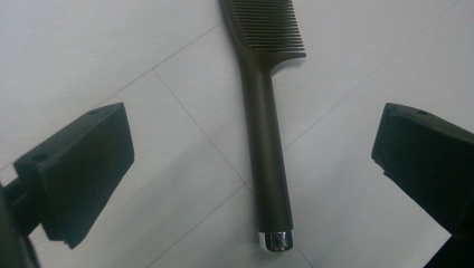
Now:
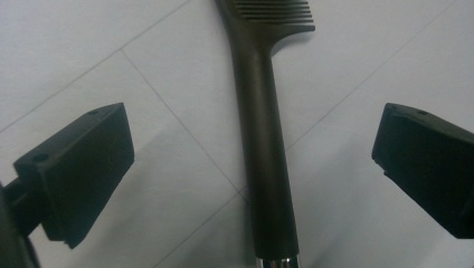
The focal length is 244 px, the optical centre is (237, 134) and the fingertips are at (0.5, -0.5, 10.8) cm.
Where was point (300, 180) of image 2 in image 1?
[295, 175]
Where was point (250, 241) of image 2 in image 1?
[254, 222]
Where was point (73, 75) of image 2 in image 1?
[116, 88]
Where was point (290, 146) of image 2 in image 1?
[286, 147]
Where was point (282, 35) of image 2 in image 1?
[280, 60]
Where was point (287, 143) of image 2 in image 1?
[284, 144]
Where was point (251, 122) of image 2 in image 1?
[256, 126]
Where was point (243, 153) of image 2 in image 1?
[248, 151]
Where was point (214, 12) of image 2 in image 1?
[226, 41]
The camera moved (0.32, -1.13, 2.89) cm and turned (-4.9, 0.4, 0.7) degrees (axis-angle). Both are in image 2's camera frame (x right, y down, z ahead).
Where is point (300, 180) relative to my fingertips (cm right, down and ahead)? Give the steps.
In image 1: (295, 175)
Lens distortion: small
Without the rotation = (295, 175) rotated by (4.9, -0.4, -0.7) degrees = (293, 153)
Disparity in y = 153 − 180 = -27 px
Pixels from centre = 153 − 134 = 19 px
Depth = (focal length × move down − pixels from centre × move ahead) ÷ disparity = (244 × (-1.13) − 19 × 2.89) ÷ (-27) = (-275.72 − 54.91) ÷ (-27) = -330.63 ÷ (-27) = 12.2 cm
Right of the camera = (x − centre x) × depth ÷ focal length = (300 − 237) × 12.2 ÷ 244 = 3.1 cm
Down from the camera = (y − centre y) × depth ÷ focal length = (180 − 134) × 12.2 ÷ 244 = 2.3 cm
Offset = (right, down, depth) − fingertips = (3.1, 2.3, 12.2) − (0.5, -0.5, 10.8) = (2.6, 2.8, 1.4) cm
Between the fingers? no
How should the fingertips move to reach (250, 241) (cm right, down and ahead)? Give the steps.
In image 1: (254, 222)
Lens distortion: small
Without the rotation = (254, 222) rotated by (4.9, -0.4, -0.7) degrees = (253, 199)
Disparity in y = 199 − 241 = -42 px
Pixels from centre = 199 − 134 = 65 px
Depth = (focal length × move down − pixels from centre × move ahead) ÷ disparity = (244 × (-1.13) − 65 × 2.89) ÷ (-42) = (-275.72 − 187.85) ÷ (-42) = -463.57 ÷ (-42) = 11.0 cm
Right of the camera = (x − centre x) × depth ÷ focal length = (250 − 237) × 11.0 ÷ 244 = 0.6 cm
Down from the camera = (y − centre y) × depth ÷ focal length = (241 − 134) × 11.0 ÷ 244 = 4.8 cm
Offset = (right, down, depth) − fingertips = (0.6, 4.8, 11.0) − (0.5, -0.5, 10.8) = (0.1, 5.3, 0.2) cm
Between the fingers? no
